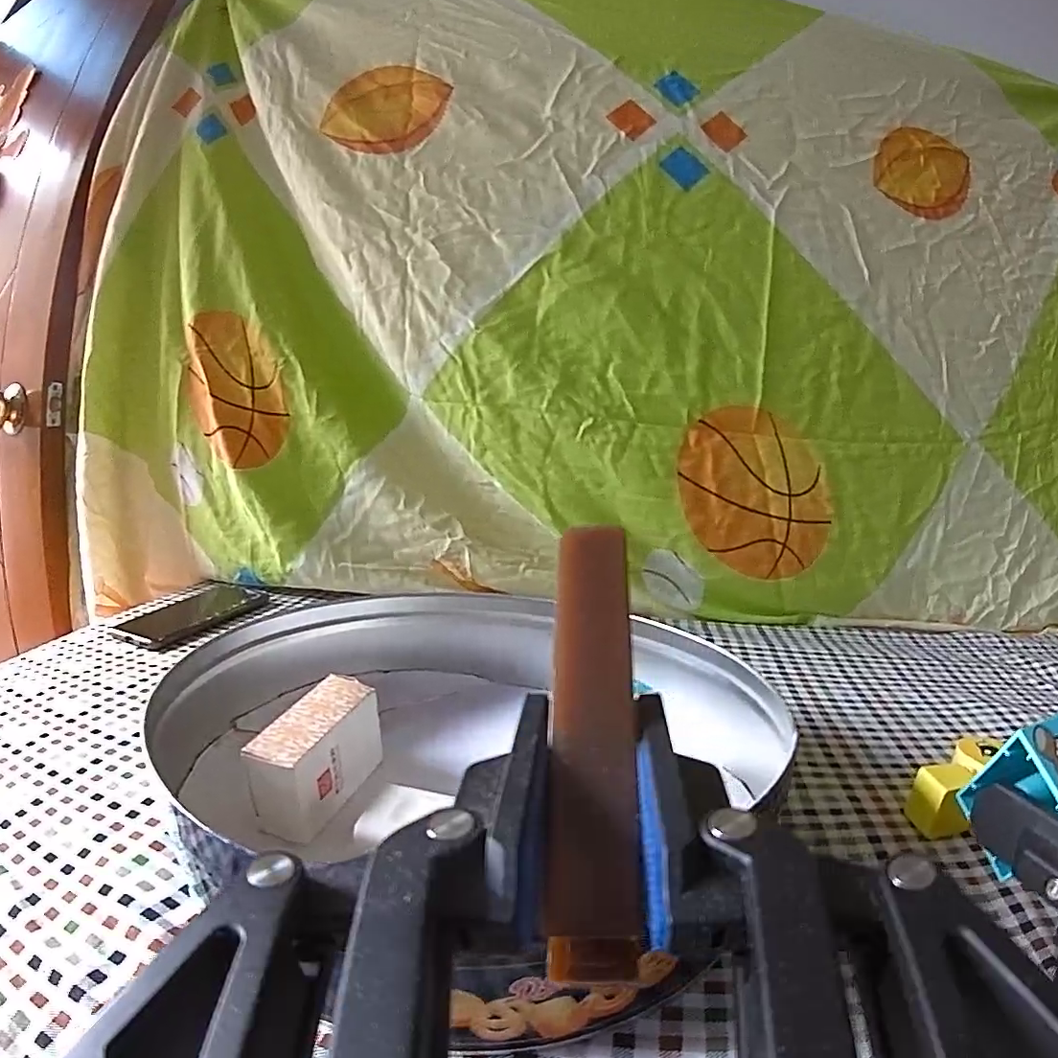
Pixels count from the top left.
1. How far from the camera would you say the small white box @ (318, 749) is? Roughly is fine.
21 cm
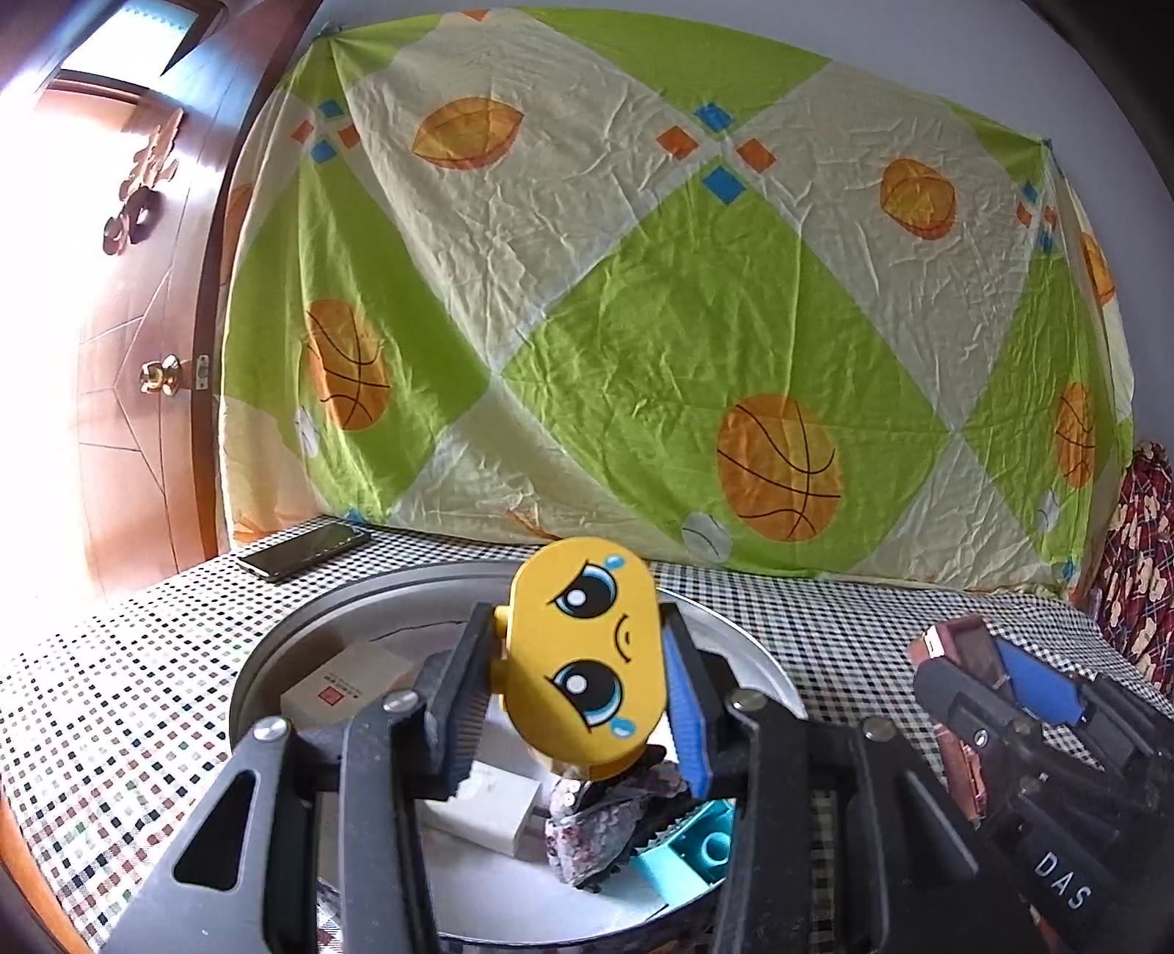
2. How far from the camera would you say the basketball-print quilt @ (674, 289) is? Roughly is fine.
41 cm
